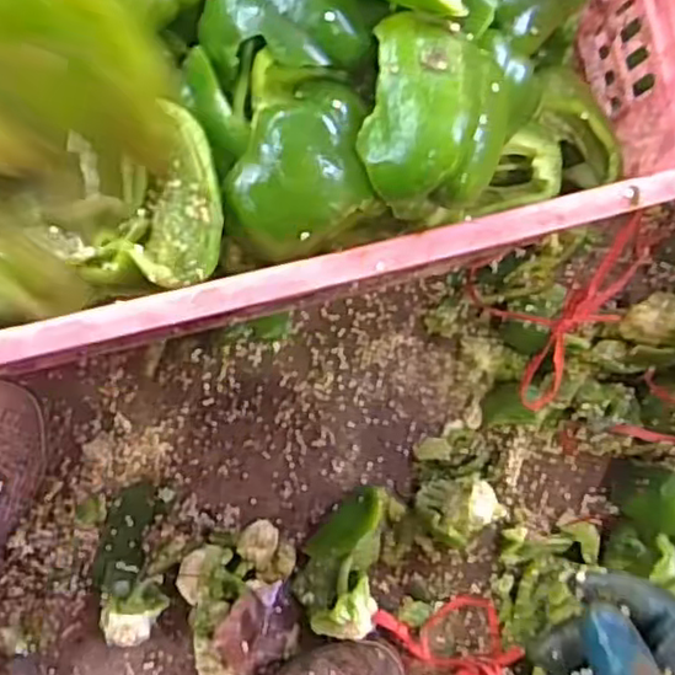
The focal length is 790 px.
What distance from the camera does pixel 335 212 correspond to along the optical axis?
0.38 m

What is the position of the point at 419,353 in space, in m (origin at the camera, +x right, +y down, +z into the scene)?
(0.072, 0.014, 0.695)

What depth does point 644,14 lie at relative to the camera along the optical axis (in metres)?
0.47

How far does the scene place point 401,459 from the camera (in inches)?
27.07

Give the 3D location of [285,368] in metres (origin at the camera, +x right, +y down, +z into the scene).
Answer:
(-0.045, 0.027, 0.678)

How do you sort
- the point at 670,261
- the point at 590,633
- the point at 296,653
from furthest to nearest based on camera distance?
the point at 670,261, the point at 296,653, the point at 590,633

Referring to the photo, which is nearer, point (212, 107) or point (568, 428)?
point (212, 107)

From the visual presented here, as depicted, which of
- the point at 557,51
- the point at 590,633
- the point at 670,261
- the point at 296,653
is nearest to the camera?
the point at 590,633

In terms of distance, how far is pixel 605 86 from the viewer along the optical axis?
1.726 feet

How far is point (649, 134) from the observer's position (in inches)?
19.11

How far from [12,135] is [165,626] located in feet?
1.66

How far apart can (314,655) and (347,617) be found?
47mm

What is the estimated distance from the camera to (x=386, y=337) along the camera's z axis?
2.269 feet

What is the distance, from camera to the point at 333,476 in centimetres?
67.8

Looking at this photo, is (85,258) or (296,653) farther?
(296,653)

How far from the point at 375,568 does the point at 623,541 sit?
21.4 centimetres

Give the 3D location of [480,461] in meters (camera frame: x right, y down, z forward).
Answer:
(0.122, 0.107, 0.681)

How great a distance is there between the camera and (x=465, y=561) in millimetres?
686

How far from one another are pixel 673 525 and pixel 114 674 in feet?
1.58

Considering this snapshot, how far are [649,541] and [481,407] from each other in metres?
0.17

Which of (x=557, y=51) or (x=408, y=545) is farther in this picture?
(x=408, y=545)

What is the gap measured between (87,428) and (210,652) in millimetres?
209

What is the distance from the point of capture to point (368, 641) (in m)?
0.65
